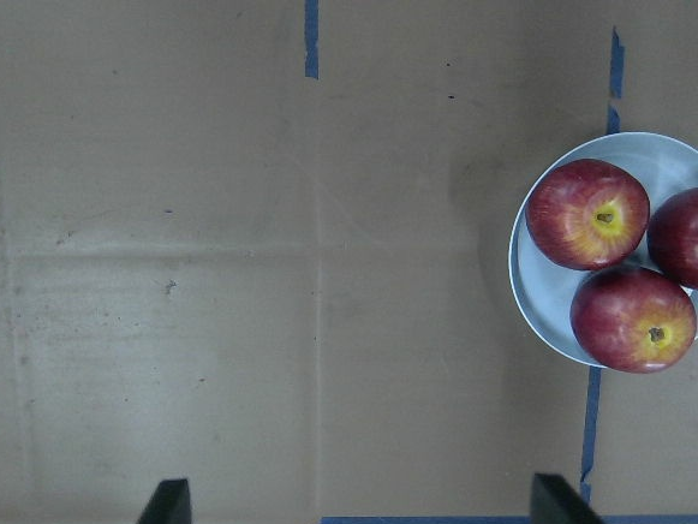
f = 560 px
If the camera were level and pointing due south, would the plate at (656, 159) be toward the east or west?
west

Which half of the picture (left or right) would you mask so that the apple at (586, 209) disappears?
right

